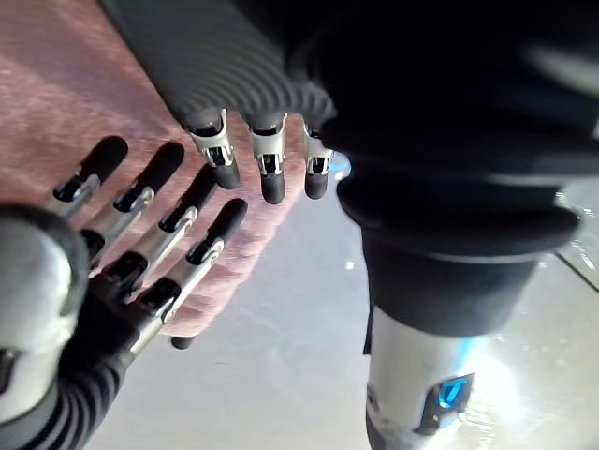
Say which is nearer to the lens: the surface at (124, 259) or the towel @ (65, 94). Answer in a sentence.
Measured from the camera, the closer of the surface at (124, 259) and the towel @ (65, 94) is the surface at (124, 259).
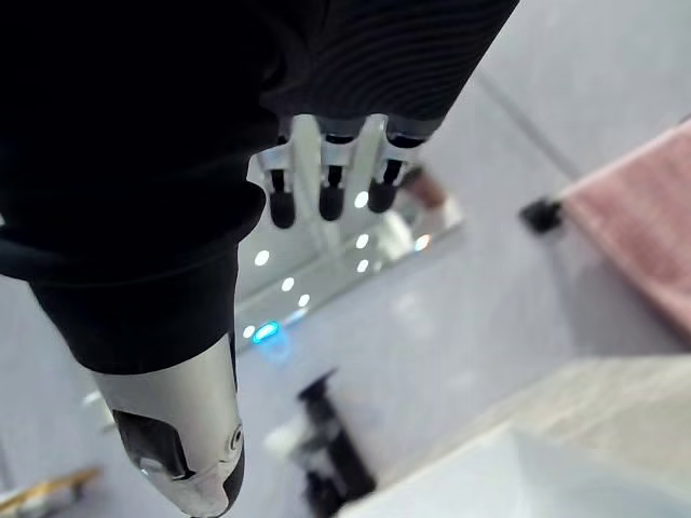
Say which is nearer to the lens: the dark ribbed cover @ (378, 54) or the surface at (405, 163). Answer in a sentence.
Measured from the camera, the closer of the dark ribbed cover @ (378, 54) and the surface at (405, 163) is the dark ribbed cover @ (378, 54).
